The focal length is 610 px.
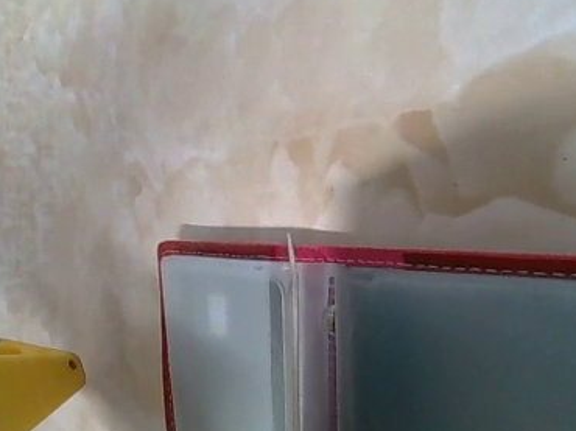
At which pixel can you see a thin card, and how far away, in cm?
[293,361], 14.1 cm

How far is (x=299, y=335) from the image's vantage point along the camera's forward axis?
0.140m

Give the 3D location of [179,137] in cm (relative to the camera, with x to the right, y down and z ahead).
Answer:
(-3.5, -2.5, 20.0)

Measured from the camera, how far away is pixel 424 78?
121 mm

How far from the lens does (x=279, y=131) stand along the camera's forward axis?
0.518 ft

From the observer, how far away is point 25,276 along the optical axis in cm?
34.4

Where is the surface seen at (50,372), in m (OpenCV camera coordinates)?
(-0.097, 0.064, 0.246)

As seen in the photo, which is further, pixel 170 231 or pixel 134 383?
pixel 134 383

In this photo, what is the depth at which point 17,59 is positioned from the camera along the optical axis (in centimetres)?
35.3

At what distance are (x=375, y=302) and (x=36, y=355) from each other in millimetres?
172

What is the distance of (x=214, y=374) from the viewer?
0.545 ft

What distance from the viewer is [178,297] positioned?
0.178 metres

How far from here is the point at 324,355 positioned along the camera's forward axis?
0.446 ft

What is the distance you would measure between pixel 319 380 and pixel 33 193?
247mm

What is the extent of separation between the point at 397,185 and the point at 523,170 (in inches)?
1.12

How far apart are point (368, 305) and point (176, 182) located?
3.81 inches

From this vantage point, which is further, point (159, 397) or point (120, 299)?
point (120, 299)

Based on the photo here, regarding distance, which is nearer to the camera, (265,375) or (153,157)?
(265,375)
